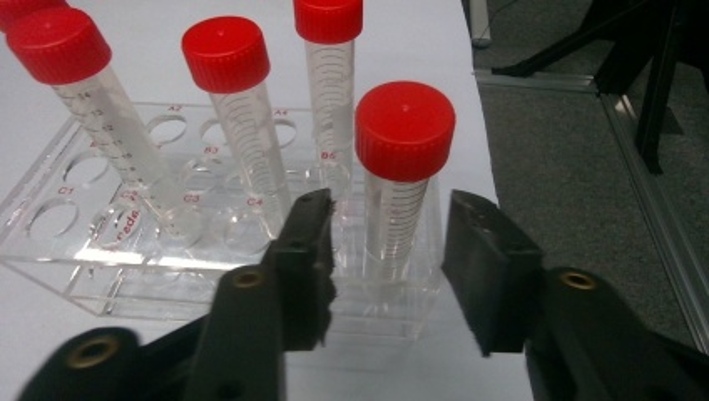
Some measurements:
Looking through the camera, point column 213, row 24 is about 94 millimetres away.
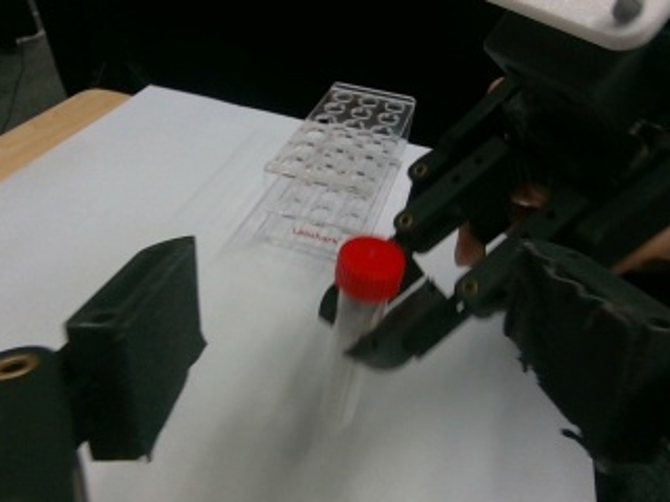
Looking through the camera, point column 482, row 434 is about 266 millimetres away.
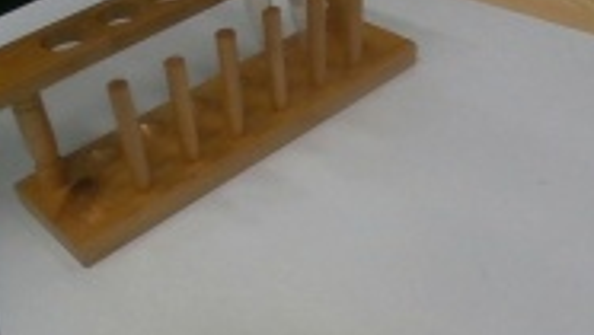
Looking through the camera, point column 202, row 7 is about 345 millimetres away.
